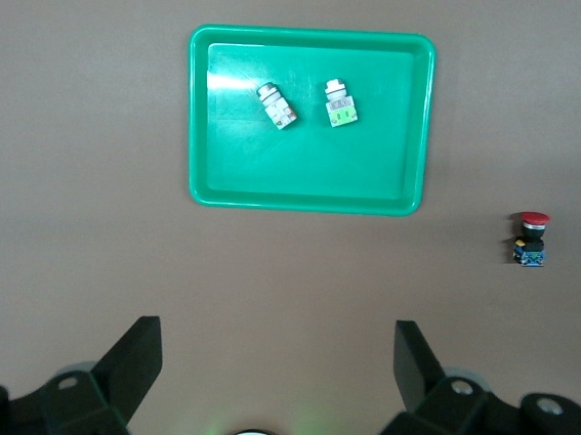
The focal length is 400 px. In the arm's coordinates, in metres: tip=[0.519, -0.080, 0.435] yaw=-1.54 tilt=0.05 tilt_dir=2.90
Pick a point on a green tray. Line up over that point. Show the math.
Green tray: at (310, 194)
Where the gripper would land: (301, 194)
Error right in the image ~ 0.015 m
Error up in the image ~ -0.001 m
Image right, in the arm's axes = (cos(yaw), sin(yaw)) = (cos(-1.54), sin(-1.54)) = (0.031, -1.000)
Image up, in the arm's axes = (-sin(yaw), cos(yaw)) = (1.000, 0.031)
Move = error right * image right + error up * image up = 0.015 * (0.031, -1.000) + (-0.001) * (1.000, 0.031) = (-0.001, -0.015) m
New position = tip + move = (0.519, -0.080) + (-0.001, -0.015) = (0.518, -0.095) m
Length of the move = sqrt((-0.001)**2 + (-0.015)**2) = 0.015 m
Lined up to begin with (within 0.02 m)? 0.015 < 0.02, so yes
